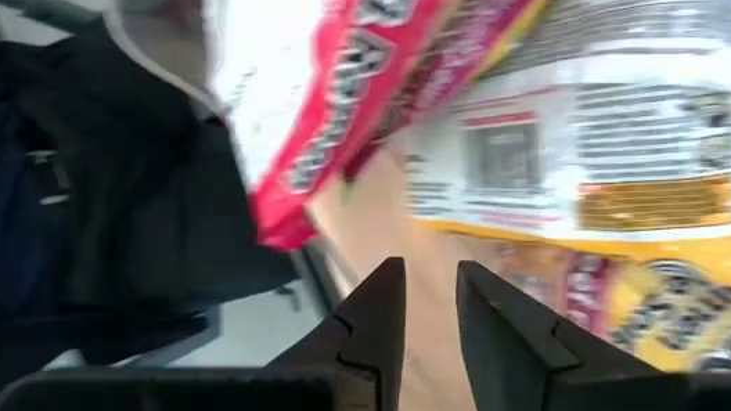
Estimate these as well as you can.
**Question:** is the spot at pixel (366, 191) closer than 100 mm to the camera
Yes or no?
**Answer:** no

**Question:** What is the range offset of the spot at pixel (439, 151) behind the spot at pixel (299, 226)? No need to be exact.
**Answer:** about 50 mm

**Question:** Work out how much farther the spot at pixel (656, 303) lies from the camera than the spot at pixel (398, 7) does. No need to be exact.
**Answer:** about 37 mm

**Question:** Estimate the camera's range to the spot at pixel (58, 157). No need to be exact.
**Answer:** about 585 mm

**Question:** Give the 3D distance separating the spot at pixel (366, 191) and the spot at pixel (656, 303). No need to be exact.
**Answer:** about 149 mm

